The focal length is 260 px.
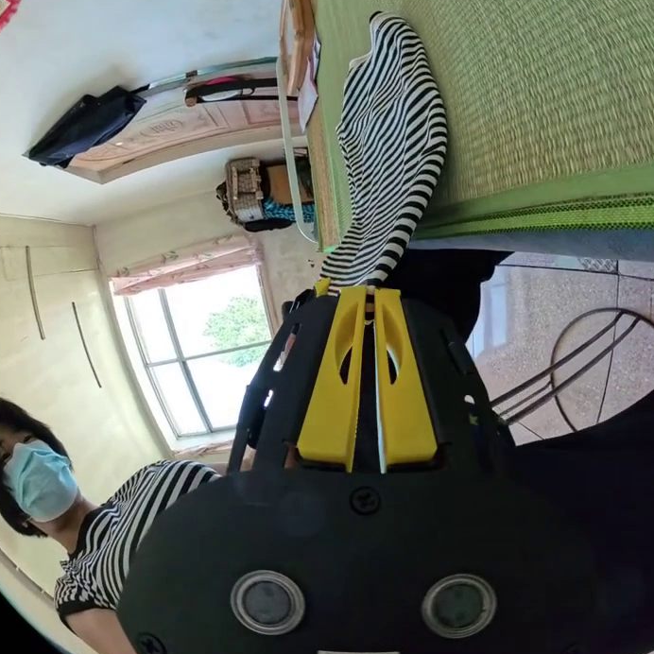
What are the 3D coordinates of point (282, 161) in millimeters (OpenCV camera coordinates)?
(-568, -1844, 2630)

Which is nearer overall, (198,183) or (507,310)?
(507,310)

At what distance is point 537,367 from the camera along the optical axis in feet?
2.786

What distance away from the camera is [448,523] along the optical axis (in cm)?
4.2

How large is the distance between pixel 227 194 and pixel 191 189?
806 mm

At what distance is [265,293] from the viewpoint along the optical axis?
367.9 cm

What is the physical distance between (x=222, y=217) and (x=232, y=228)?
0.639ft

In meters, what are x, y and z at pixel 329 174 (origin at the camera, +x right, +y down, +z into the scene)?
(-0.006, -0.567, 0.892)

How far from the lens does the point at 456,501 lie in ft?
0.149

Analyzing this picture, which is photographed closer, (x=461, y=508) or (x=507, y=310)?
(x=461, y=508)

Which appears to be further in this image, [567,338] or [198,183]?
[198,183]

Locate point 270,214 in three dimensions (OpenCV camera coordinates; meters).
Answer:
(-0.686, -1.285, 2.890)

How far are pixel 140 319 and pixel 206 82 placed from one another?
3636mm

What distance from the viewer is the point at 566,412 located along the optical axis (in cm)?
71.6

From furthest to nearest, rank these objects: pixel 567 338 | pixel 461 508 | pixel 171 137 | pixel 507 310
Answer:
pixel 171 137 → pixel 507 310 → pixel 567 338 → pixel 461 508

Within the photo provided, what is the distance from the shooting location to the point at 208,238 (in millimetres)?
3318

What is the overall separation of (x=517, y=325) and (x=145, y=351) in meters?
4.809

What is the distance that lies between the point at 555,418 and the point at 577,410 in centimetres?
13.1

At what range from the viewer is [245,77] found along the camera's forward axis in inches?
44.32

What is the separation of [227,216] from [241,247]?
17.99 inches

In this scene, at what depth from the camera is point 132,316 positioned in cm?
365.0

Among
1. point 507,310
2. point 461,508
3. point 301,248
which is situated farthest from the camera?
point 301,248

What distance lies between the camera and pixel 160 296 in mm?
3585
